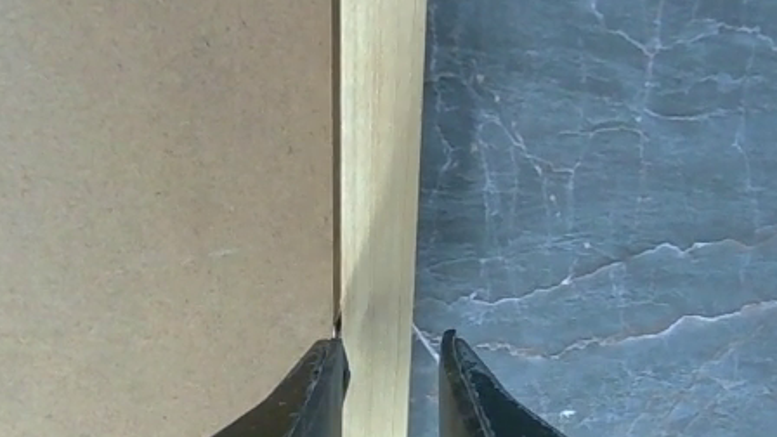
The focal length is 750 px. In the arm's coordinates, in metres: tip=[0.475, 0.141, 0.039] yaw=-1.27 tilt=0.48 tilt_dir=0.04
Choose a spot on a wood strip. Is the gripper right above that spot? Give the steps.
Wood strip: at (384, 335)
Going straight down, the gripper lands at: (382, 321)
Error right in the image ≈ 0.000 m
Error up in the image ≈ -0.004 m
Image right, in the arm's axes = (cos(yaw), sin(yaw)) = (cos(-1.27), sin(-1.27)) = (0.296, -0.955)
Image up, in the arm's axes = (-sin(yaw), cos(yaw)) = (0.955, 0.296)
Move = error right × image right + error up × image up = 0.000 × (0.296, -0.955) + (-0.004) × (0.955, 0.296) = (-0.004, -0.001) m
Goal = tip + move = (0.475, 0.141) + (-0.004, -0.001) = (0.471, 0.140) m
Distance to move = √((-0.004)² + (-0.001)²) = 0.004 m
Lined up (within 0.02 m)? 0.004 < 0.02, so yes
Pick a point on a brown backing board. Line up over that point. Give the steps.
Brown backing board: at (0, 94)
Going straight down, the gripper lands at: (382, 321)
Error right in the image ≈ -0.071 m
Error up in the image ≈ 0.049 m
Image right, in the arm's axes = (cos(yaw), sin(yaw)) = (cos(-1.27), sin(-1.27)) = (0.296, -0.955)
Image up, in the arm's axes = (-sin(yaw), cos(yaw)) = (0.955, 0.296)
Move = error right × image right + error up × image up = -0.071 × (0.296, -0.955) + 0.049 × (0.955, 0.296) = (0.026, 0.082) m
Goal = tip + move = (0.475, 0.141) + (0.026, 0.082) = (0.501, 0.223) m
Distance to move = √(0.026² + 0.082²) = 0.086 m
Lined up already (within 0.02 m)? 0.086 ≥ 0.02, so no
